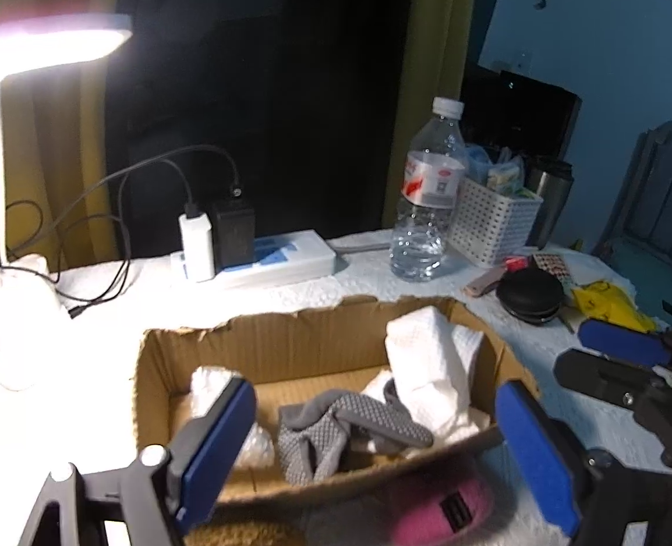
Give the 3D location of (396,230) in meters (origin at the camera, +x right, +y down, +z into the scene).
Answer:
(0.074, -0.053, 0.437)

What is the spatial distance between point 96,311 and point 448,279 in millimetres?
432

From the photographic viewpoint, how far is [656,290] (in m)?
1.18

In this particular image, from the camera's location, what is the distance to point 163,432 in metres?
0.21

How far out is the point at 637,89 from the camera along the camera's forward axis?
124.2 cm

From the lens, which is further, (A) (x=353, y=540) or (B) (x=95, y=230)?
(B) (x=95, y=230)

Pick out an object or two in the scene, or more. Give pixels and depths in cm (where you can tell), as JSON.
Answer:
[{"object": "grey knitted cloth", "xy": [340, 429], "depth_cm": 22.6}, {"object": "pink soft pouch", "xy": [439, 514], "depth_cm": 17.2}, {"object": "lit desk lamp", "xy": [9, 316]}, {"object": "torn cardboard box", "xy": [317, 333], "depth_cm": 27.6}]

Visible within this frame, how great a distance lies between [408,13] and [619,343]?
993mm

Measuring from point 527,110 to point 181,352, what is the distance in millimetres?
1876

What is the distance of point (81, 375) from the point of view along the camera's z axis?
0.25m

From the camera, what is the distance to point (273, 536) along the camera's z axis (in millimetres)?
141

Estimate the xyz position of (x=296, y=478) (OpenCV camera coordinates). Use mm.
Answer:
(-29, 136, 210)

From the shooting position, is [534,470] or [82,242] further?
[82,242]

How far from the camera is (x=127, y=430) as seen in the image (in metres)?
0.22

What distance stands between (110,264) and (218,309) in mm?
166

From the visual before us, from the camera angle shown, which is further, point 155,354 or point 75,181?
point 75,181

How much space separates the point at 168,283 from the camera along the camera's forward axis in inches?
14.89

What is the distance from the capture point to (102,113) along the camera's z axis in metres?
0.39
